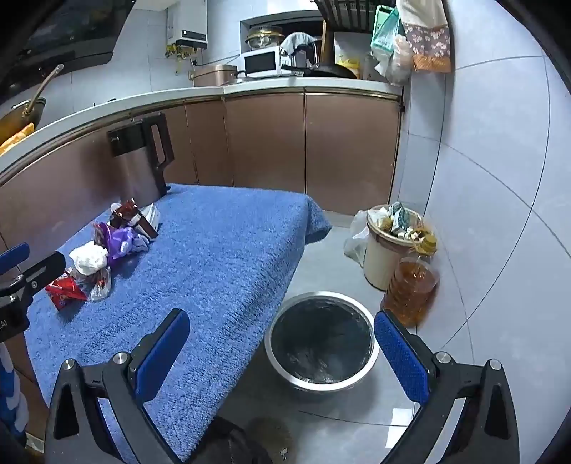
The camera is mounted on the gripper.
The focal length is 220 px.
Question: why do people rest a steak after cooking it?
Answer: resting helps the meat hold on to its juices when you cut it.

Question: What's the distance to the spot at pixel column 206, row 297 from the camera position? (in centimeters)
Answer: 26.0

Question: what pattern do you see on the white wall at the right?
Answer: thin dark lines between large tiles or panels

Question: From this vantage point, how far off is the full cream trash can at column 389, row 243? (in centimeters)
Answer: 68.7

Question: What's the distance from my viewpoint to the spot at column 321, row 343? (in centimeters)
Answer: 55.2

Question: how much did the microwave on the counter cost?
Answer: i can't tell what it cost from a photo.

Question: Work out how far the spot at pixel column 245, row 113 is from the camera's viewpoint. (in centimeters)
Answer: 98.6

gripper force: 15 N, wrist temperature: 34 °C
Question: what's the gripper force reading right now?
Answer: the gripper force is 15 N.

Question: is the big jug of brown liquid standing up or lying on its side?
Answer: it's standing upright on the floor.

